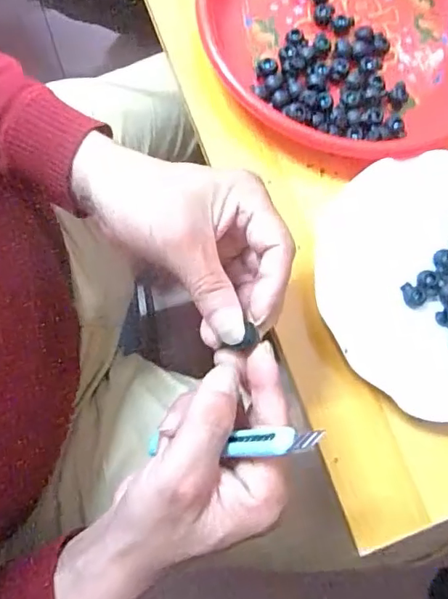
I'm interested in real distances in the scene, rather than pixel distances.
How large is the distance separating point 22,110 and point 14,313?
12.9 cm

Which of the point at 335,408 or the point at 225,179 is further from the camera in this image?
the point at 335,408

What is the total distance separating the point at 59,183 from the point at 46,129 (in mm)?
34

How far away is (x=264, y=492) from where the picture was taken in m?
0.261

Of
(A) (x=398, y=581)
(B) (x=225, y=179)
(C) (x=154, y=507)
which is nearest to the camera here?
(C) (x=154, y=507)

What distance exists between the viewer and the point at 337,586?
870 mm

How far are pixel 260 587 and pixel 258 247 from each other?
0.780 meters

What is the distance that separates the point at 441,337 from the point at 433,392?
0.139 ft

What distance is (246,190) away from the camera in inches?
10.99

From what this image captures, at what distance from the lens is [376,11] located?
43.5 cm

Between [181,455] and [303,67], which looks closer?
[181,455]

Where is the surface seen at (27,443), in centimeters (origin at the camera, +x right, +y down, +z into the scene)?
(-12.9, 9.3, 34.6)

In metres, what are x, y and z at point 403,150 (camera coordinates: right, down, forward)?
(0.133, -0.111, 0.381)

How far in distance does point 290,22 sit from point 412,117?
0.130 metres

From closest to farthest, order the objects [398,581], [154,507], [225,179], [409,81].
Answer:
[154,507], [225,179], [409,81], [398,581]

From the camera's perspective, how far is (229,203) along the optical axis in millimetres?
280

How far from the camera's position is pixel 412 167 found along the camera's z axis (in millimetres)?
382

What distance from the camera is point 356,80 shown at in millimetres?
403

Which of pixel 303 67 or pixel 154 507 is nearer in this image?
pixel 154 507

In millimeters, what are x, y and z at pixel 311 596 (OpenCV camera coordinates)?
(135, 459, 854)

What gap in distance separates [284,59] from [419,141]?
124 mm

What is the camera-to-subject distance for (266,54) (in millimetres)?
411

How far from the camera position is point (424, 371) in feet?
1.172
